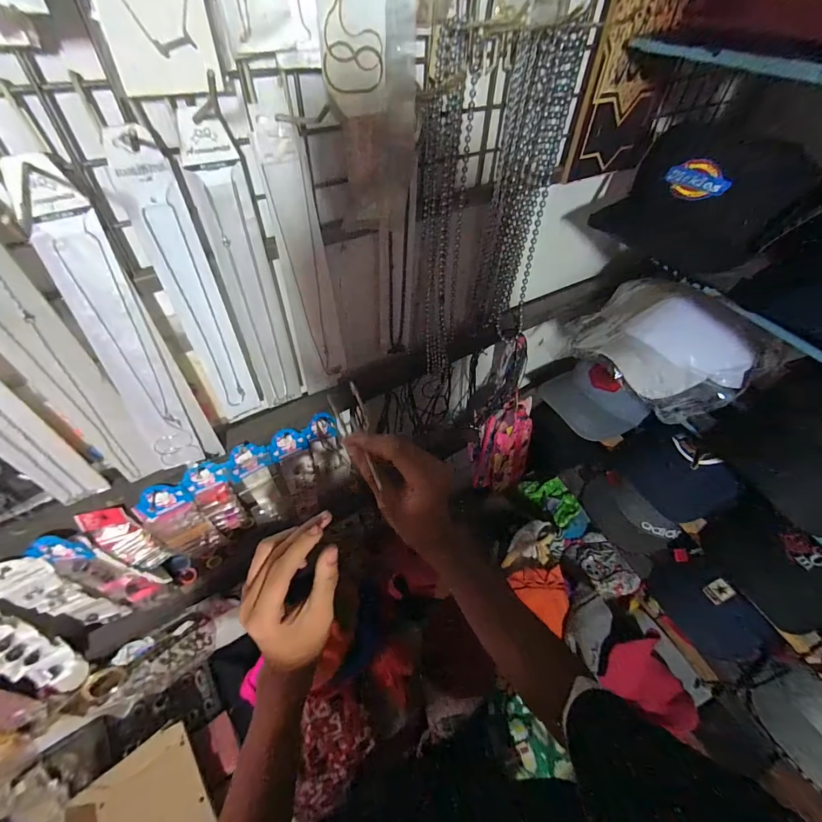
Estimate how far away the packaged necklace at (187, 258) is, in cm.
34.8
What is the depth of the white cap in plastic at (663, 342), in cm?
54.5
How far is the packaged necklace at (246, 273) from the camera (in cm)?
36.3
